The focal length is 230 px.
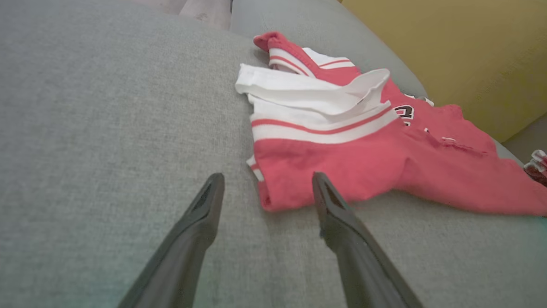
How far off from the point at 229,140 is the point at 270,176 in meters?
0.039

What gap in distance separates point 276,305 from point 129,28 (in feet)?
0.800

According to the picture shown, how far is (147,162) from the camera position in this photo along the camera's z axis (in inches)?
4.51

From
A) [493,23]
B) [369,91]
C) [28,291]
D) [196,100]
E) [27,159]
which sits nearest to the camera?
[28,291]

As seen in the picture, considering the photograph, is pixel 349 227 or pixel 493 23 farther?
pixel 493 23

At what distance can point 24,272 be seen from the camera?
0.228 ft

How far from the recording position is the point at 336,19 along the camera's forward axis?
0.738 meters

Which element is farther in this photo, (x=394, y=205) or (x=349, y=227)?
(x=394, y=205)

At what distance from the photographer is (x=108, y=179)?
0.332 feet

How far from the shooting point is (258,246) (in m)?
0.109

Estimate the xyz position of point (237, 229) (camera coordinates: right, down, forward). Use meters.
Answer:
(-0.018, 0.037, 0.110)

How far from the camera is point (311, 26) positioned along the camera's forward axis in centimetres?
57.6

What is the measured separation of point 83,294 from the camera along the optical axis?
7.3 centimetres

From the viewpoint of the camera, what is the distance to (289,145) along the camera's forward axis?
0.147m

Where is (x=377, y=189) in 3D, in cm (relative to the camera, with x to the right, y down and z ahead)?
(6.9, 2.3, 15.0)

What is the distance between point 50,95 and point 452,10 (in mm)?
1017

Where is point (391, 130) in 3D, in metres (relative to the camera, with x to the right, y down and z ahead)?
(0.100, -0.020, 0.195)

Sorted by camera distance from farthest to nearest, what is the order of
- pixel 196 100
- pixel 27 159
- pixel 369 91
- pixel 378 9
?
pixel 378 9
pixel 369 91
pixel 196 100
pixel 27 159

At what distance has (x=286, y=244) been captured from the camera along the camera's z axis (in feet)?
0.377

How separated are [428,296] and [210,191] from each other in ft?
0.467

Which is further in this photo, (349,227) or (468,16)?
(468,16)

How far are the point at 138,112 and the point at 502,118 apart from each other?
91.7 centimetres

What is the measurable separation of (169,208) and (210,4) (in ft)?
5.689
